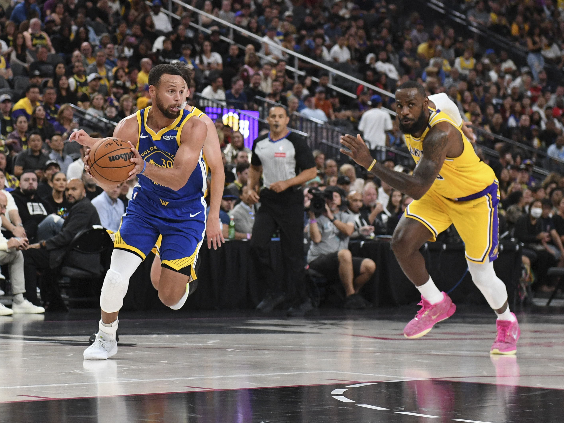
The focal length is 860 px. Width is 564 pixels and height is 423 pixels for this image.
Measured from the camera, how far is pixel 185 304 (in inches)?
434

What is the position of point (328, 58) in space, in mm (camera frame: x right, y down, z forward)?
(1088, -3565, 20038)

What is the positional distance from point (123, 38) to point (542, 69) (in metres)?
12.1

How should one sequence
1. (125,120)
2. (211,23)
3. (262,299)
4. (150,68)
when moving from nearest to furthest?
1. (125,120)
2. (262,299)
3. (150,68)
4. (211,23)

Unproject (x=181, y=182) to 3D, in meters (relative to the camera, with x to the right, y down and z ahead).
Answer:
(-0.63, -0.18, 5.37)

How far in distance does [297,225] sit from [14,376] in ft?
18.4

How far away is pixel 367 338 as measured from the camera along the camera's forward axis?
7.45m

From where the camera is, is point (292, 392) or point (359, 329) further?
point (359, 329)

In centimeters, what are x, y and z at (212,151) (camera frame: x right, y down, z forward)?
(-49, -42, 598)

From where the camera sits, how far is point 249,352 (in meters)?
6.18

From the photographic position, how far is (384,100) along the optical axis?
19.5m

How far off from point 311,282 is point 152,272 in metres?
5.73

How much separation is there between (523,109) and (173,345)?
53.8 feet

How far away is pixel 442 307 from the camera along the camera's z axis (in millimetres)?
6848

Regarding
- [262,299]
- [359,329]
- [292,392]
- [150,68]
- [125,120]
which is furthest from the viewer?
[150,68]

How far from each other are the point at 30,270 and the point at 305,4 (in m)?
13.7

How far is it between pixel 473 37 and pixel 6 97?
14993mm

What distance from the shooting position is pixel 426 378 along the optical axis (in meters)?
4.94

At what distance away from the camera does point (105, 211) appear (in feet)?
35.0

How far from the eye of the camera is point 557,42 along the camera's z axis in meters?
24.4

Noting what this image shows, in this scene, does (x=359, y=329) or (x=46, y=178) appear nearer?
(x=359, y=329)

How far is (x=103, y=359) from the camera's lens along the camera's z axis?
17.8 ft

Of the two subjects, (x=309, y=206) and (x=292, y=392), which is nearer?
(x=292, y=392)
